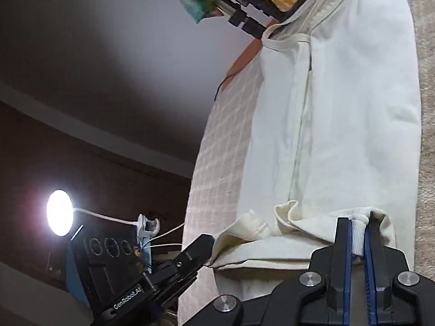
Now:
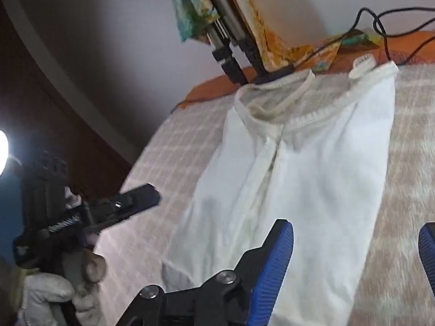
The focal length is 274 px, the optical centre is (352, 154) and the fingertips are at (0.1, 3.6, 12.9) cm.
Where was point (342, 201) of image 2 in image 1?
[380, 44]
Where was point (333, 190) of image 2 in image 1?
[369, 42]
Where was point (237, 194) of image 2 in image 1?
[287, 102]
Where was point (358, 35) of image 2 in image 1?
out of view
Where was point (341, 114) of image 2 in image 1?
out of view
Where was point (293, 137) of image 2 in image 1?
[320, 29]
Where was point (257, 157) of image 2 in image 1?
[296, 63]
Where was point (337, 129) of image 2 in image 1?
[354, 1]
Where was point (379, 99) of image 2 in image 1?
out of view
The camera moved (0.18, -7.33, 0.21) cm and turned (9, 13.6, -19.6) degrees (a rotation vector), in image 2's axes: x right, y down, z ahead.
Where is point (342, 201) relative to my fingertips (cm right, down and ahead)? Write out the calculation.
In image 1: (380, 44)
Lens distortion: small
With the camera's turn undone = (380, 44) rotated by (-9, -13.6, 19.6) degrees = (342, 96)
Disparity in y = 96 - 201 = -105 px
Pixels from centre = 96 - 154 = -58 px
Depth = (focal length * move down - pixels from centre * move ahead) / disparity = (274 * (-7.33) - (-58) * 0.21) / (-105) = (-2008.42 - (-12.18)) / (-105) = -1996.24 / (-105) = 19.0 cm
Right of the camera = (x - centre x) * depth / focal length = (342 - 352) * 19.0 / 274 = -0.7 cm
Down from the camera = (y - centre y) * depth / focal length = (201 - 154) * 19.0 / 274 = 3.3 cm
Offset = (right, down, depth) - fingertips = (-0.7, 3.3, 19.0) - (0.1, 3.6, 12.9) = (-0.8, -0.3, 6.1) cm
Between the fingers? no
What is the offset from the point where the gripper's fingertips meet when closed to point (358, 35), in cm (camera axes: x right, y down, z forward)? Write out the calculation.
In image 1: out of view, so can't triangulate
Estimated depth ≈ 32.1 cm
Right of the camera ≈ 0.9 cm
Down from the camera ≈ -14.9 cm
Offset = (right, down, depth) - fingertips = (0.9, -14.9, 32.1) - (0.1, 3.6, 12.9) = (0.8, -18.5, 19.2) cm
Between the fingers? no
